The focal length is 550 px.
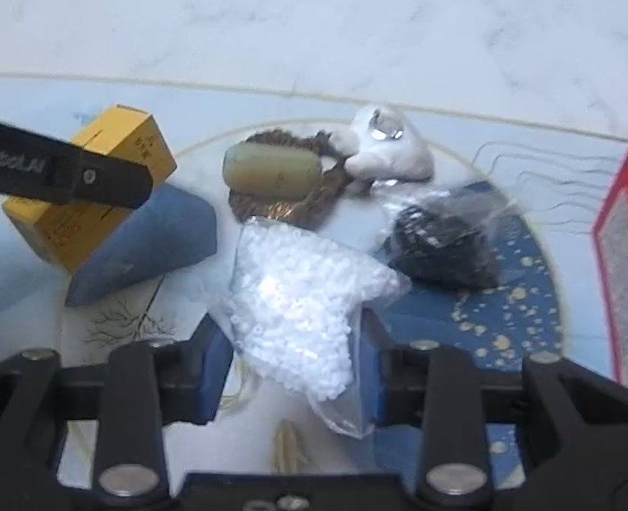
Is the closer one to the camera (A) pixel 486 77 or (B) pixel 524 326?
(B) pixel 524 326

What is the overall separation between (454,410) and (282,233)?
84 mm

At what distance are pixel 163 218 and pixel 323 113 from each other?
121 mm

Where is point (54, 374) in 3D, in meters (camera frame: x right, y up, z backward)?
(-0.043, -0.021, -0.085)

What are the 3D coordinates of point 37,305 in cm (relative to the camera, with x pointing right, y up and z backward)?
(-14.3, -2.9, -26.5)

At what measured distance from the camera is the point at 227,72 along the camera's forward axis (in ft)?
1.215

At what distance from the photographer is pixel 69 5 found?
44.7 cm

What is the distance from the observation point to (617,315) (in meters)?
0.239

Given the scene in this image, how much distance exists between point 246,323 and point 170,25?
0.352 metres

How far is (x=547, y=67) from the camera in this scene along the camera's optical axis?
0.367 m

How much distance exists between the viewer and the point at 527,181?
1.000 feet

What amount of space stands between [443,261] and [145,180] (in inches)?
5.23

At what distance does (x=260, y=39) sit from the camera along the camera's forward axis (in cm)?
39.4

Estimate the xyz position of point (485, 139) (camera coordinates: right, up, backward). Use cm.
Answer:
(10.6, 6.9, -32.6)

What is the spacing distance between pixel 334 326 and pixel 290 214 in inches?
5.84

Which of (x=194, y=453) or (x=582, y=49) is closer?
(x=194, y=453)

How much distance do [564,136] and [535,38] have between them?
0.114 meters

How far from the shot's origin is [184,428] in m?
0.229

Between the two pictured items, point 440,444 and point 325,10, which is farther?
point 325,10

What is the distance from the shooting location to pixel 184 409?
96 millimetres

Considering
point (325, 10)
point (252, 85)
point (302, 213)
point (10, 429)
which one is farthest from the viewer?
point (325, 10)

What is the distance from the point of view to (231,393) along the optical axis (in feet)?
0.785

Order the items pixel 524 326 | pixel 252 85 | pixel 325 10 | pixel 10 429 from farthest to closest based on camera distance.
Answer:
pixel 325 10 > pixel 252 85 > pixel 524 326 > pixel 10 429
